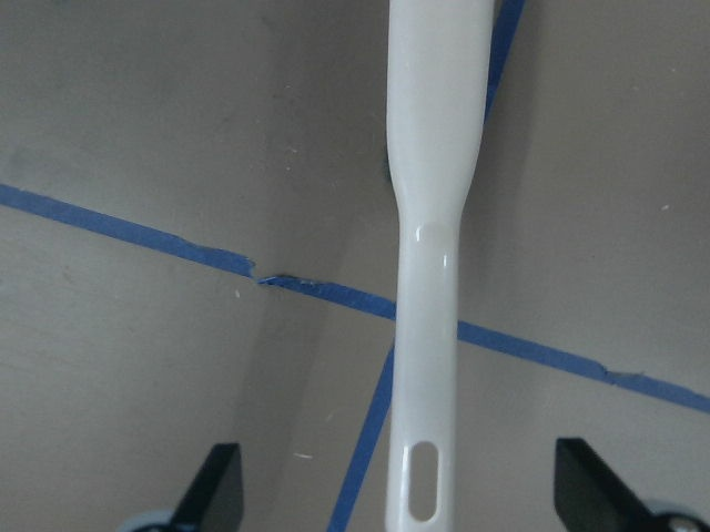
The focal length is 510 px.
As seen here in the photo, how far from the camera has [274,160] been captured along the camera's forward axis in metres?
0.25

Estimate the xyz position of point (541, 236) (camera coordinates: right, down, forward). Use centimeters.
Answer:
(9.0, -1.3, 25.7)

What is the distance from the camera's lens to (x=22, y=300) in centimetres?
25.8

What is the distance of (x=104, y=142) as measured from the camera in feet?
0.81

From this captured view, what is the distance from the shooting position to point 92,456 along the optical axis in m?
0.27

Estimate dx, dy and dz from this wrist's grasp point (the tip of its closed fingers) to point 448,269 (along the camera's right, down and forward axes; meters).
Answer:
(0.023, -0.057, 0.037)

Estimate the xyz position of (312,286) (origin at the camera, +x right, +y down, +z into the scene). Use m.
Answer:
(-0.025, 0.012, 0.259)

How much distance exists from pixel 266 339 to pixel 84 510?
14.0cm

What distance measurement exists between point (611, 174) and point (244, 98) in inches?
7.19

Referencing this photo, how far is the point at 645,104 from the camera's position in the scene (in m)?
0.25

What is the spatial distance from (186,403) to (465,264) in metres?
0.16

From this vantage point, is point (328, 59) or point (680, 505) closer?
point (328, 59)

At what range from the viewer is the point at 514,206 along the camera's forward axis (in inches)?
10.02

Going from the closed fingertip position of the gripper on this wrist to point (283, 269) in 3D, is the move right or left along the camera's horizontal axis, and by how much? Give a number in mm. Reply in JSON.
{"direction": "left", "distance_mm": 50}

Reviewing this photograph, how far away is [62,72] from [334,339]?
0.599 feet

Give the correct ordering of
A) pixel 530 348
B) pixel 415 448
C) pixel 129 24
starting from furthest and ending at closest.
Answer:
1. pixel 530 348
2. pixel 129 24
3. pixel 415 448

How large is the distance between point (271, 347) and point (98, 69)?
15.7cm

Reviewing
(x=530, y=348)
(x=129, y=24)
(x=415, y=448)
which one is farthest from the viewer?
(x=530, y=348)

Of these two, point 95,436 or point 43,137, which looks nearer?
point 43,137

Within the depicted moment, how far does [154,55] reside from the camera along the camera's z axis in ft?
0.79

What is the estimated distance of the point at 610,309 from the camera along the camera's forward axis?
0.27m

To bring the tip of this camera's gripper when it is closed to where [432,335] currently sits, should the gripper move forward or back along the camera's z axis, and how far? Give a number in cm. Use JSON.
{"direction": "forward", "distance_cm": 3.2}

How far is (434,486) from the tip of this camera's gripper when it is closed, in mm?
39

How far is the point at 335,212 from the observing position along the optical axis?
0.25 metres

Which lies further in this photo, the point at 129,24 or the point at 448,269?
the point at 129,24

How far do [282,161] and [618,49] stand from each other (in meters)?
0.17

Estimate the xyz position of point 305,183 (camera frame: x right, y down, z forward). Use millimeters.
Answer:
(-27, -39, 251)
